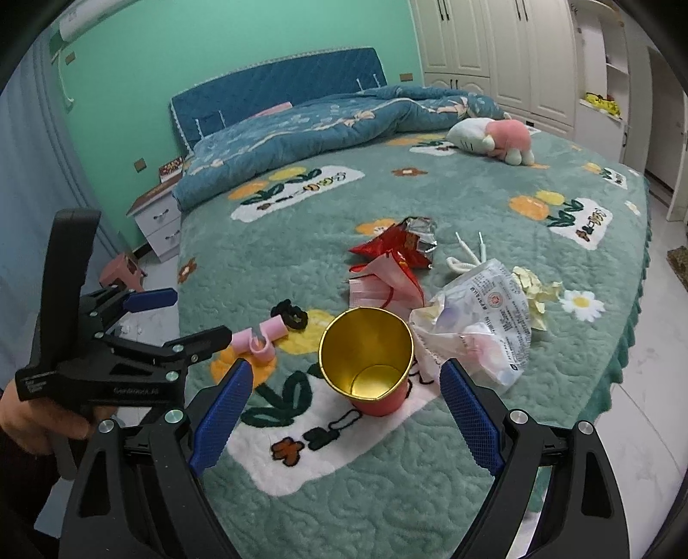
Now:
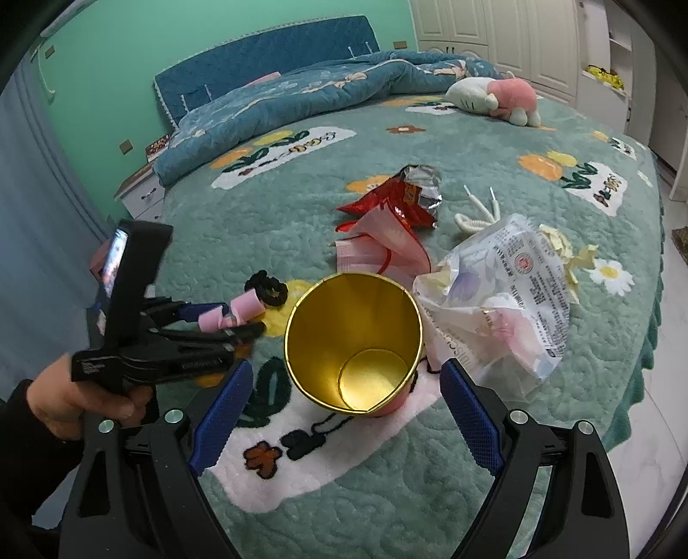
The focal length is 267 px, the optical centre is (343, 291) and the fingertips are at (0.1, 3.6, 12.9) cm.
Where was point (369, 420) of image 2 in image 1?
[374, 419]
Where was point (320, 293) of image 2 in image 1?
[341, 323]
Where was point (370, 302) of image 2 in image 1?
[377, 329]
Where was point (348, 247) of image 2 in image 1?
[359, 284]
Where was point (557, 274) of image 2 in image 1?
[522, 307]
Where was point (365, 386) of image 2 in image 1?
[371, 392]
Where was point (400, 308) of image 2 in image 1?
[399, 334]
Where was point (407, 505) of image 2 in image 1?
[403, 483]
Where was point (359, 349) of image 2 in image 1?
[367, 365]
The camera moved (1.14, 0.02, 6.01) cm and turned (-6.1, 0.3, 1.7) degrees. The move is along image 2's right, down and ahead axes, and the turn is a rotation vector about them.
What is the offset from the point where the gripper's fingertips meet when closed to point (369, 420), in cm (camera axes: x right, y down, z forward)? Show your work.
Match in image 1: (374, 419)
Lens distortion: small
Without the rotation = (374, 419) rotated by (6.1, -0.3, -1.7) degrees = (374, 385)
Shift in y = 385 - 420 = -35 px
Pixels from centre = 385 - 291 = 94 px
Depth = (focal length · move down - pixels from centre · move ahead) / shift = (267 · 0.02 - 94 · 6.01) / (-35) = (5.34 - 564.94) / (-35) = -559.6 / (-35) = 16.0 cm
Right of the camera ≈ 1.7 cm
Down from the camera ≈ 8.4 cm
From the fingertips = (right, down, depth) - fingertips = (1.7, 8.4, 16.0) - (0.1, 3.6, 12.9) = (1.6, 4.8, 3.1) cm
Between the fingers? no
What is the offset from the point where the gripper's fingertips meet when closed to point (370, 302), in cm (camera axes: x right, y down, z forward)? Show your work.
Match in image 1: (377, 329)
Lens distortion: small
Without the rotation = (377, 329) rotated by (6.1, -0.3, -1.7) degrees = (376, 299)
Shift in x = 376 - 370 = 6 px, too small to triangulate
Estimated depth ≈ 15.0 cm
Right of the camera = (x - centre x) · depth / focal length = (370 - 343) · 15.0 / 267 = 1.5 cm
Down from the camera = (y - centre y) · depth / focal length = (302 - 291) · 15.0 / 267 = 0.6 cm
From the fingertips = (right, down, depth) - fingertips = (1.5, 0.6, 15.0) - (0.1, 3.6, 12.9) = (1.4, -3.0, 2.1) cm
Between the fingers? no
